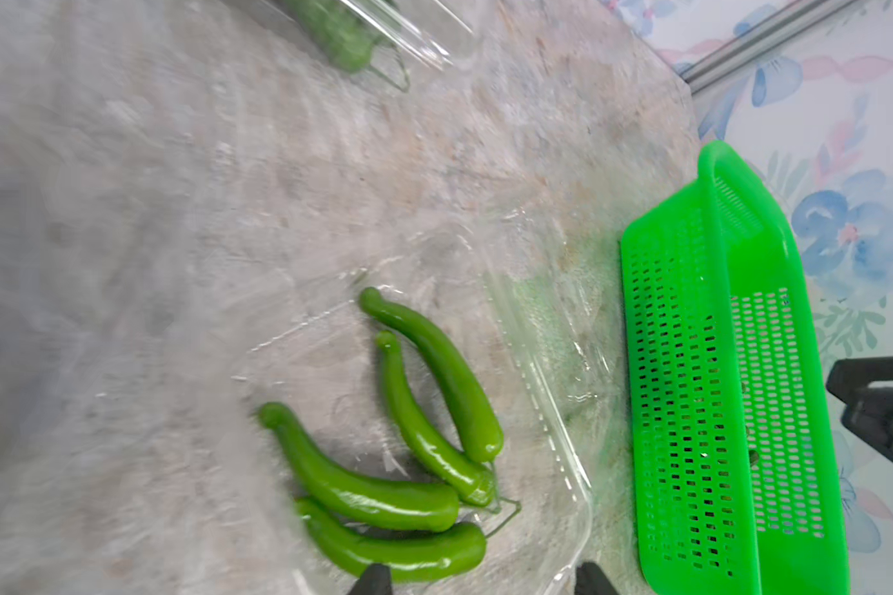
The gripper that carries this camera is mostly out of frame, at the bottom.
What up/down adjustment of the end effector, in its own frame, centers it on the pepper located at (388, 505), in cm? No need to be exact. The up/down offset of the pepper located at (388, 505) from the tool axis, in the gripper's own frame, is 6 cm down.
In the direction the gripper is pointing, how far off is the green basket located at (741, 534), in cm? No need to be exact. About 12 cm.
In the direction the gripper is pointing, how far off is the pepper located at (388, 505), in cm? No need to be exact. About 7 cm.
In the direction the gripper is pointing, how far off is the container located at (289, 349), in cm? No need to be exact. About 11 cm.
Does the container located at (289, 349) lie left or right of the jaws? Confirmed: left.
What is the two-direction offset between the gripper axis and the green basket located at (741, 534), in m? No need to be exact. The gripper should go 0.16 m to the right and 0.14 m down.
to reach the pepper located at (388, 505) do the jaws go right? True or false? false
